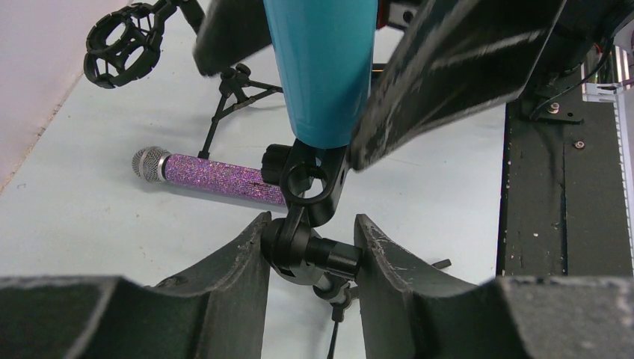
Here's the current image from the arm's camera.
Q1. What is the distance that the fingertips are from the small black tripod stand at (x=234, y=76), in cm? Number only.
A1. 33.9

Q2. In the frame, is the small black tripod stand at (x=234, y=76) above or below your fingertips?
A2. above

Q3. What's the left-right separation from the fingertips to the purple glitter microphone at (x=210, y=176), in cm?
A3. 13.6 left

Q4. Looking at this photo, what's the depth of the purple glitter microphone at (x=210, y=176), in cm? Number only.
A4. 40.7

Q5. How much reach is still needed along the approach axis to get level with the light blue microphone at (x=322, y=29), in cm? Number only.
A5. 0.7

